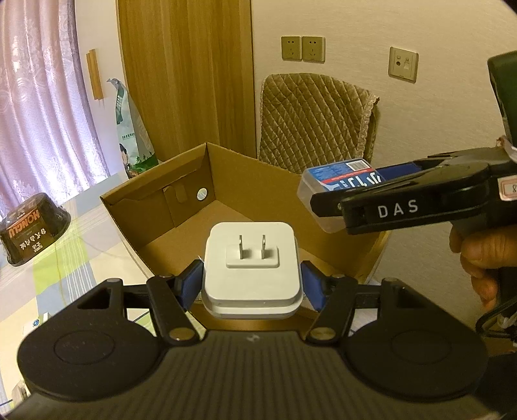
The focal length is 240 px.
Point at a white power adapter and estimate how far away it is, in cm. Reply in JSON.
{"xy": [252, 276], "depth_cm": 12.8}
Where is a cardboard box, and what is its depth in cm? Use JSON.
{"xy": [162, 220], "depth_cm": 40.4}
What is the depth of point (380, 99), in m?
0.587
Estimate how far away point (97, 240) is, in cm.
40.9
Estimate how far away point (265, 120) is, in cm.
84.5
